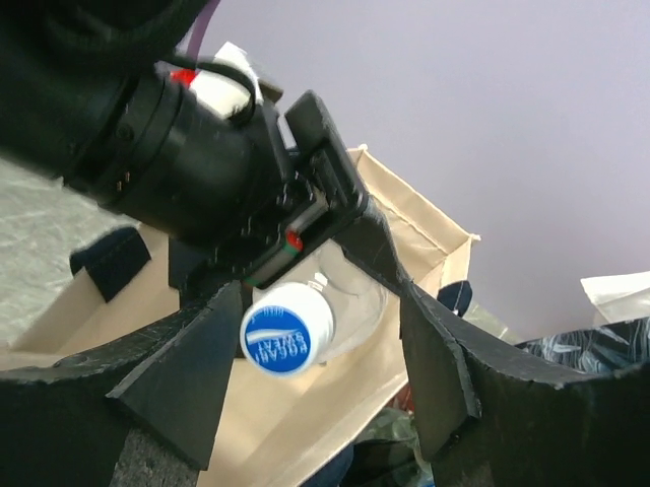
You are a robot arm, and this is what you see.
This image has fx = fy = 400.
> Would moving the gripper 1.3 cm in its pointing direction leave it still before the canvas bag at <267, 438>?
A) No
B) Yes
B
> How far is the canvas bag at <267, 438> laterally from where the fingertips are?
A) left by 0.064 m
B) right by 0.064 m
A
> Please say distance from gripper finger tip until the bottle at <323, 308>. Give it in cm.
0.9 cm
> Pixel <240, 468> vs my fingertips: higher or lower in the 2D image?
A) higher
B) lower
B
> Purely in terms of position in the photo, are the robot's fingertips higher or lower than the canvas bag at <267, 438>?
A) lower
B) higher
B
